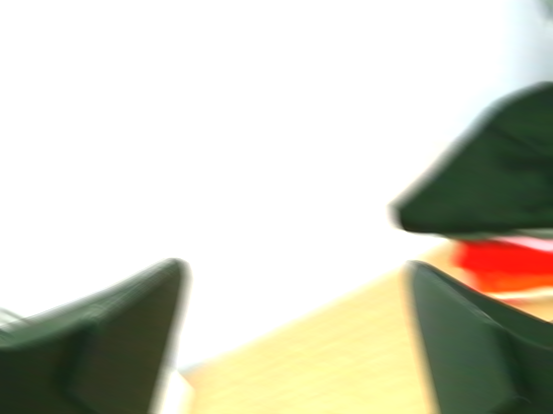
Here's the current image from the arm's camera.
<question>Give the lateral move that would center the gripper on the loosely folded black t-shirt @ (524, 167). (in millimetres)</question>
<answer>Right: 240mm</answer>
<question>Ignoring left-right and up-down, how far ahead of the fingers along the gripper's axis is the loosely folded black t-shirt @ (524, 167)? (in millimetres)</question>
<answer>About 234mm</answer>
